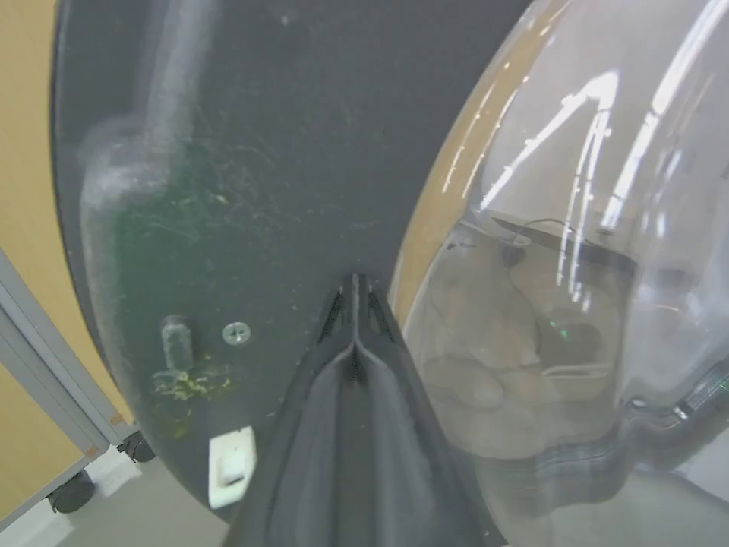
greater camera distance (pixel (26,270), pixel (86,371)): pixel (86,371)
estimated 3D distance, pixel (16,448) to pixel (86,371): 15.9 cm
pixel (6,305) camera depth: 53.4 cm
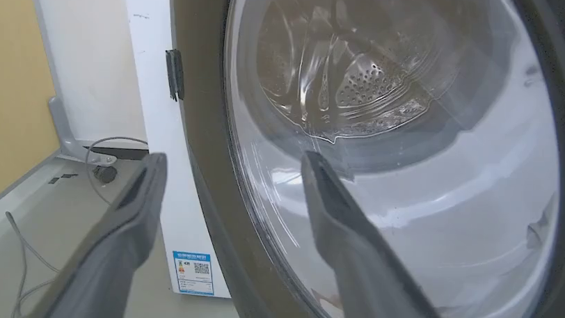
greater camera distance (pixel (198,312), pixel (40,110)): pixel (40,110)
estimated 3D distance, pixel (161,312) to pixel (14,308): 30.6 cm
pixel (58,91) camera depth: 98.2 cm
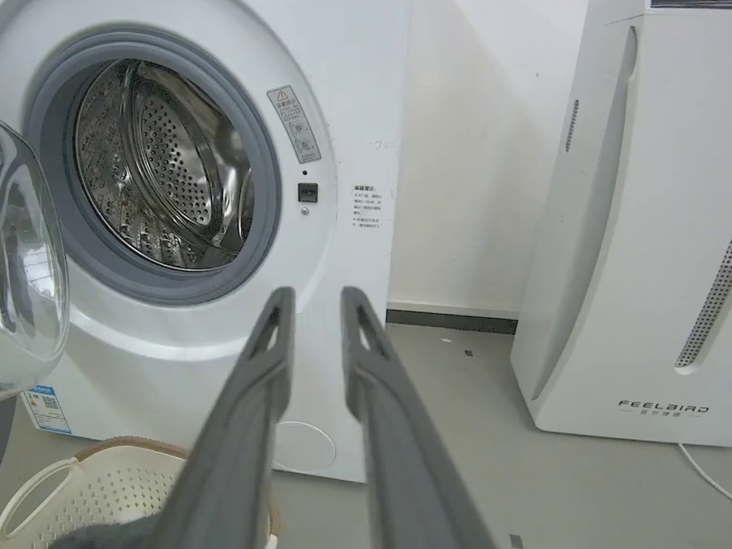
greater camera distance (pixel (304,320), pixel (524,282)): pixel (524,282)
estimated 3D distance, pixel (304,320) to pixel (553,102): 69.4 cm
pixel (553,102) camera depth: 85.3 cm
